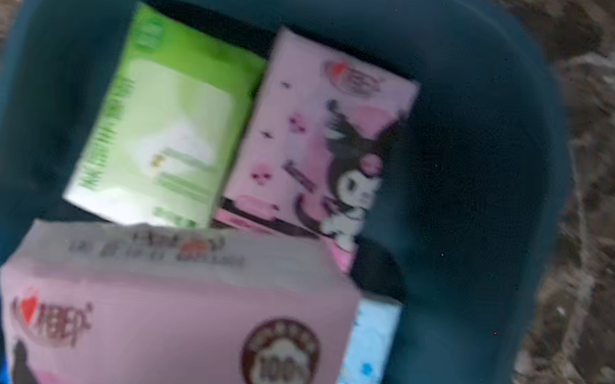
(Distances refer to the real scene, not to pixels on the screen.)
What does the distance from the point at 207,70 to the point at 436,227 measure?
0.101m

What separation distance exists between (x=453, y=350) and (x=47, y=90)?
0.155 m

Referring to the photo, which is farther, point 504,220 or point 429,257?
point 429,257

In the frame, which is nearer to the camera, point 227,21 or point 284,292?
point 284,292

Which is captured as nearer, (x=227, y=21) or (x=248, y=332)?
(x=248, y=332)

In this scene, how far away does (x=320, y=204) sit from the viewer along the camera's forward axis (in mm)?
174

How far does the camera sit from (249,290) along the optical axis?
0.063 m

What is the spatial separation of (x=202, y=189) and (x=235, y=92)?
0.111 ft

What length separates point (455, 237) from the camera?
0.619ft

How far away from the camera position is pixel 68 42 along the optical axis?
5.70 inches

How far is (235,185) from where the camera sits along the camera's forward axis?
0.166 metres

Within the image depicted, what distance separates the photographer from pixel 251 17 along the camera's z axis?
18.4cm

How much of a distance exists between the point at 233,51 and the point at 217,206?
0.052 meters

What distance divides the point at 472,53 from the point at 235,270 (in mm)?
124

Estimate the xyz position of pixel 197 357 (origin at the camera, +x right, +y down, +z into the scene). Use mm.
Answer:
(-14, 21, 61)

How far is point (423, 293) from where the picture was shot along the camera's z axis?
7.71 inches

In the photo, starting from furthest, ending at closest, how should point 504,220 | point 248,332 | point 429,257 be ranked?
point 429,257 > point 504,220 > point 248,332

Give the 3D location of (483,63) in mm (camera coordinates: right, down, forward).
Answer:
(49, -36, 166)

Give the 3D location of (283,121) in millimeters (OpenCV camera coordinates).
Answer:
(-9, -23, 169)

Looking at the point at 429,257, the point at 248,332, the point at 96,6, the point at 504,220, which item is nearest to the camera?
the point at 248,332

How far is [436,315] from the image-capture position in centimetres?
18.7

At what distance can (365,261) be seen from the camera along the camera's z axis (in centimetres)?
20.9

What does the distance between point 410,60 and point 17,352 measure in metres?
0.158
